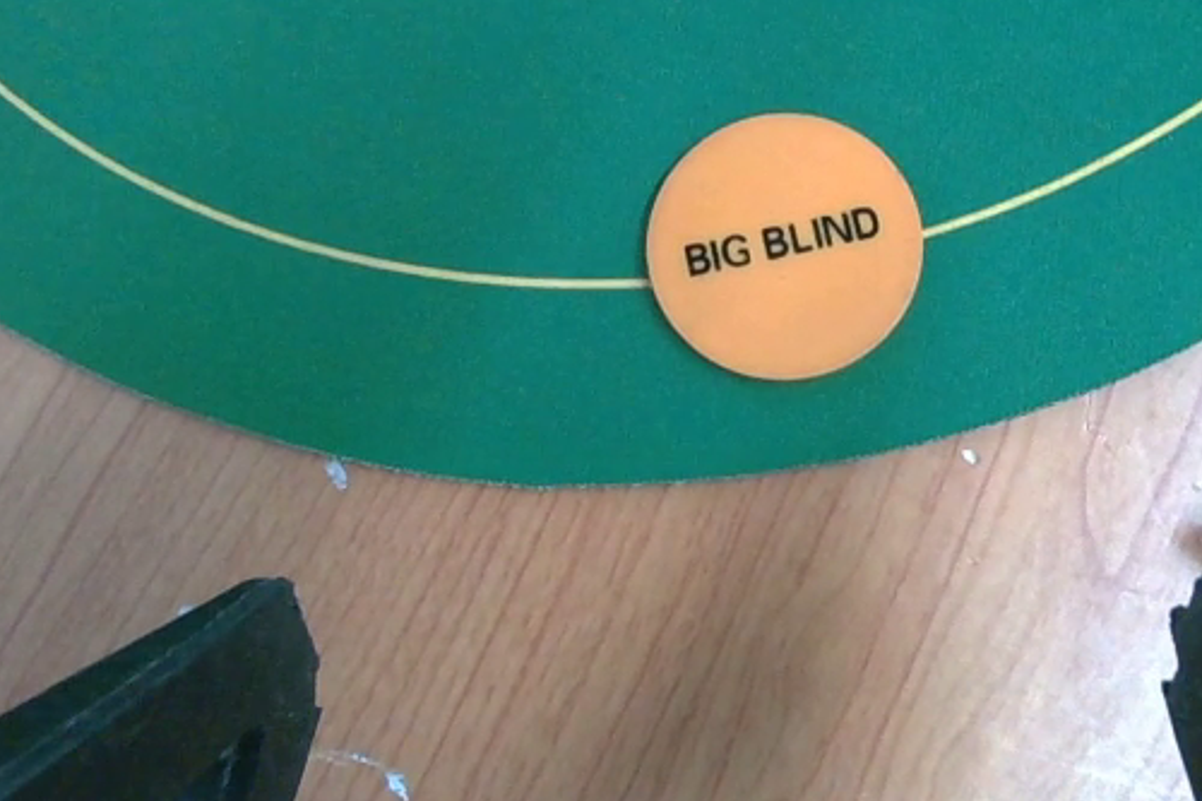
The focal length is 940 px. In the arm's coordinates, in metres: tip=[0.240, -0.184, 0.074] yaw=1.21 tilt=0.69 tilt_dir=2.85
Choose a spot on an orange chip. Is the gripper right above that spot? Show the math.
Orange chip: at (787, 229)
Going straight down, the gripper lands at: (757, 597)
Error right in the image ≈ 0.006 m
Error up in the image ≈ 0.063 m
Image right, in the arm's axes = (cos(yaw), sin(yaw)) = (cos(1.21), sin(1.21)) = (0.353, 0.936)
Image up, in the arm's axes = (-sin(yaw), cos(yaw)) = (-0.936, 0.353)
Move = error right × image right + error up × image up = 0.006 × (0.353, 0.936) + 0.063 × (-0.936, 0.353) = (-0.057, 0.028) m
New position = tip + move = (0.240, -0.184) + (-0.057, 0.028) = (0.183, -0.156) m
Length of the move = √((-0.057)² + 0.028²) = 0.064 m
Lined up (within 0.02 m)? 0.064 ≥ 0.02, so no
